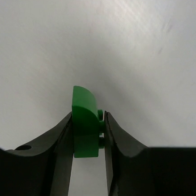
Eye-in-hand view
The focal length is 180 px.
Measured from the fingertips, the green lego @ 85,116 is 2.1 cm away.
